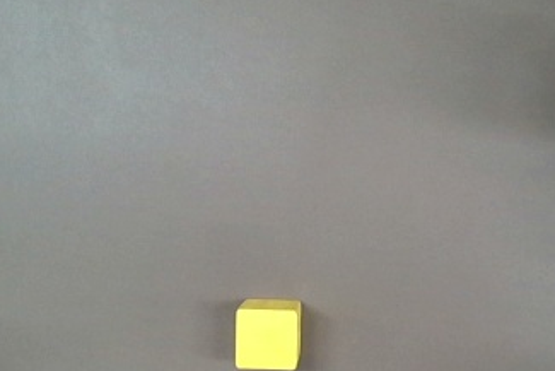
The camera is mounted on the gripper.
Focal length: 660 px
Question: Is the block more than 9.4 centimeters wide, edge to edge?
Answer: No.

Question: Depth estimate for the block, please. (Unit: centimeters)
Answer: 53.1

